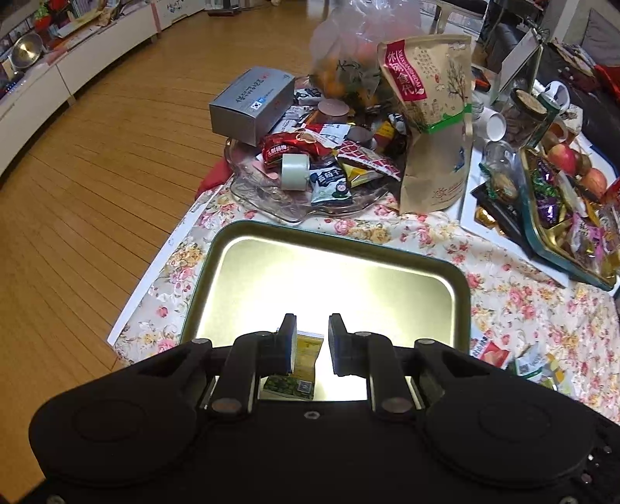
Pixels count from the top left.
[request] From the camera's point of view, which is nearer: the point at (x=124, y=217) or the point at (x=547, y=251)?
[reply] The nearer one is the point at (x=547, y=251).
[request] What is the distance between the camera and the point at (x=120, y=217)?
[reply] The camera is 0.683 m from the point at (x=120, y=217).
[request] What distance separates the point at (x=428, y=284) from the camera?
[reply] The depth is 0.322 m.
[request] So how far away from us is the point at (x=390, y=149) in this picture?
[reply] 0.386 m.
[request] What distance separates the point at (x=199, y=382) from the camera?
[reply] Roughly 0.076 m.
